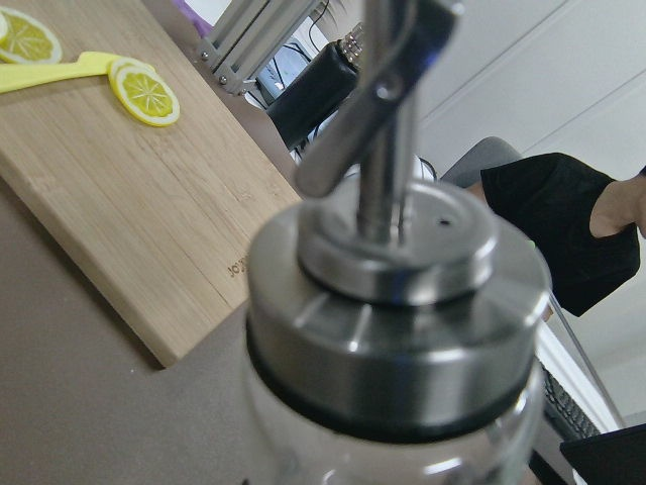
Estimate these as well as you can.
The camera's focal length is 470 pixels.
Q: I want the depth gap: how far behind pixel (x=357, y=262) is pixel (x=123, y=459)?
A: 9.7 centimeters
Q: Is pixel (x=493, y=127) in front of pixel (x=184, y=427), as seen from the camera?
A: No
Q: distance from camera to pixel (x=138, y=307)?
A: 30.1 centimeters
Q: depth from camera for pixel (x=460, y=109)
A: 226.2 centimeters
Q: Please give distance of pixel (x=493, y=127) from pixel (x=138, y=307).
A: 222.0 centimeters
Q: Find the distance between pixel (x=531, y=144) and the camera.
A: 219.0 centimeters
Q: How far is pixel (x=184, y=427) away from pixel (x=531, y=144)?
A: 224.3 centimeters
